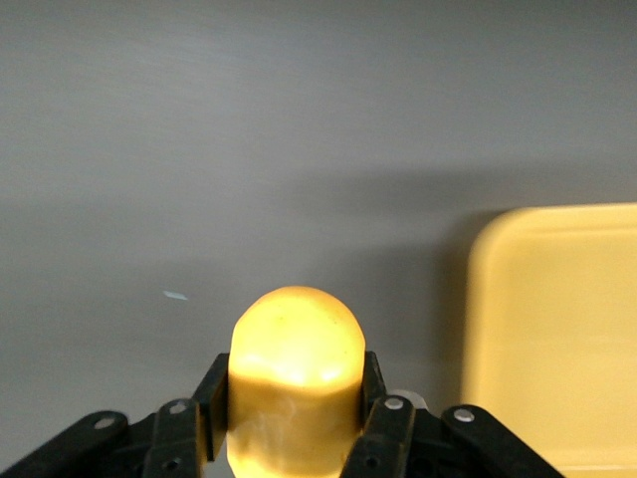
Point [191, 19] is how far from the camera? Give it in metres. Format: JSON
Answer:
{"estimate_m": 0.246}
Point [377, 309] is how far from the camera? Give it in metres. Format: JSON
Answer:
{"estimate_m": 0.300}
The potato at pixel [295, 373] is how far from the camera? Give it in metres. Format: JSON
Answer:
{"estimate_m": 0.135}
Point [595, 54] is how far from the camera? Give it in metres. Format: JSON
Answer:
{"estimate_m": 0.246}
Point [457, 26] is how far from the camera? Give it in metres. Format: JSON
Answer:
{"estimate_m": 0.244}
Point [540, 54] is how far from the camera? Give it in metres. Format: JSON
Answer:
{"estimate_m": 0.247}
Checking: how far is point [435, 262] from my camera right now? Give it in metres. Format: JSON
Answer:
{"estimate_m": 0.288}
